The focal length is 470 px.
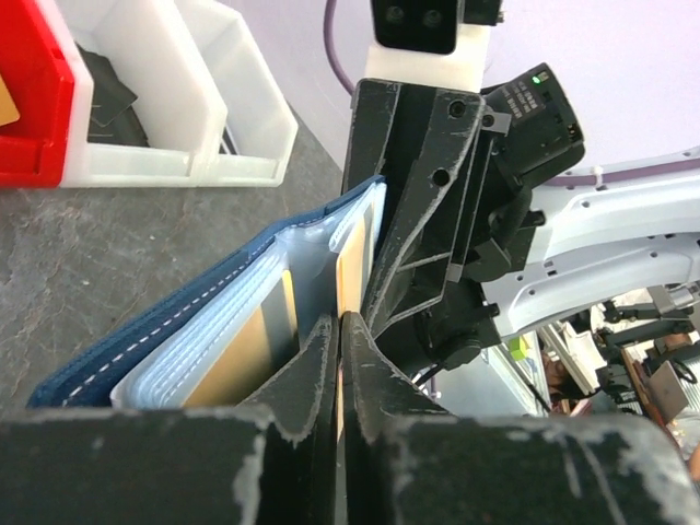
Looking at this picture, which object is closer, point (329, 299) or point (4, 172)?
point (329, 299)

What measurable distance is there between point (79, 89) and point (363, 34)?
479 millimetres

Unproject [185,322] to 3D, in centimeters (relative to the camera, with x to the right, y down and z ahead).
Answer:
(-3.3, 1.2, 9.5)

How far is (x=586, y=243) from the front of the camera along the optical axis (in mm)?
380

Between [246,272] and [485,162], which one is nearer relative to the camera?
[246,272]

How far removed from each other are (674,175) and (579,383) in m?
1.180

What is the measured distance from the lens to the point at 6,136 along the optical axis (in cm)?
28.2

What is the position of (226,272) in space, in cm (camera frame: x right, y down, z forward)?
(-2.9, 0.2, 11.1)

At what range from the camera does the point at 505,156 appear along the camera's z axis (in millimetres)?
299

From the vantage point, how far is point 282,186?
56.5cm

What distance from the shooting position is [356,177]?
0.218m

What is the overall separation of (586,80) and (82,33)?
1.956 ft

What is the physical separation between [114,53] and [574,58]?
0.552 meters

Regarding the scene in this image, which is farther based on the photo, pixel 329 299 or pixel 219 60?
pixel 219 60

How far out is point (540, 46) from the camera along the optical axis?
62.2 cm

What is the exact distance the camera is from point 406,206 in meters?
0.205

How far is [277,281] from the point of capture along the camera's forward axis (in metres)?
0.123

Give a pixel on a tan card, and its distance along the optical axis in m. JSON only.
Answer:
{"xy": [348, 268], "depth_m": 0.148}
